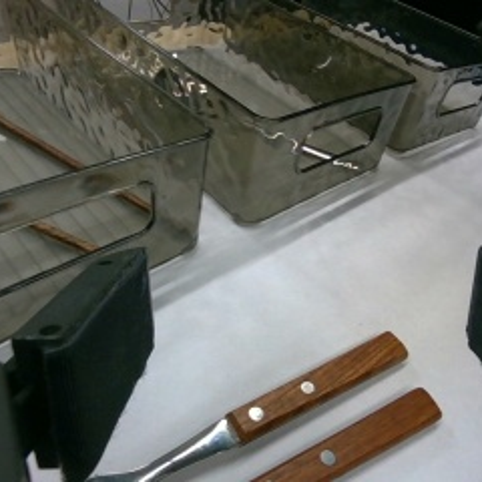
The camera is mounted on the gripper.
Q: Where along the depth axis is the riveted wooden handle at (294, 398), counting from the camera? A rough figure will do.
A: 0.18 metres
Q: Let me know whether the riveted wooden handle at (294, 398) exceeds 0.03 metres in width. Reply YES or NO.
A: NO
